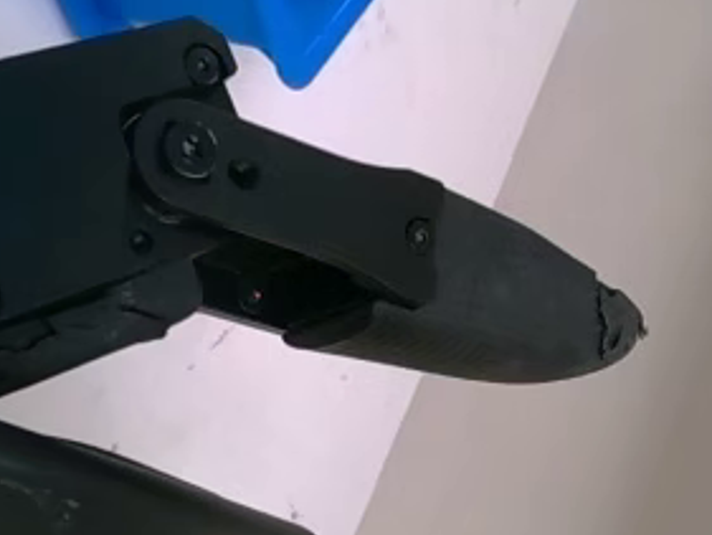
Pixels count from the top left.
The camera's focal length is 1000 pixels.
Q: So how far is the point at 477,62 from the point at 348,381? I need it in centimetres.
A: Around 17.2cm, point to point.
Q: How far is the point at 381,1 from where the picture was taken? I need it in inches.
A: I'd estimate 16.1in.
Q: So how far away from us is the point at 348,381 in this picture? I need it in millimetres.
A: It's about 472mm away.
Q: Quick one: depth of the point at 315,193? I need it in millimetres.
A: Depth: 93mm.
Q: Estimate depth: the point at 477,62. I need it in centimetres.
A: Roughly 50.6cm.
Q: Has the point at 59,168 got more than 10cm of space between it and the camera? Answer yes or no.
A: No
